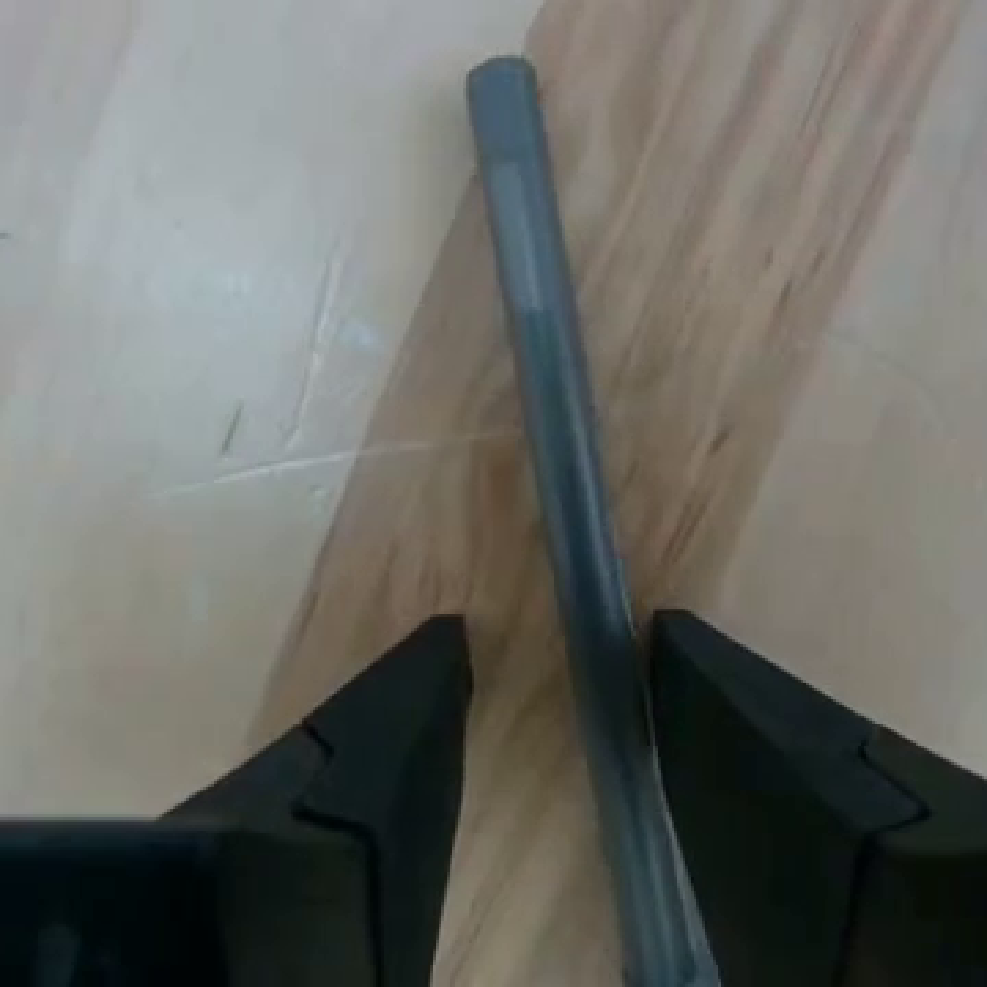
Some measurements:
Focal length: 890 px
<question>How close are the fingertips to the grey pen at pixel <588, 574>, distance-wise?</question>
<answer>about 18 millimetres</answer>
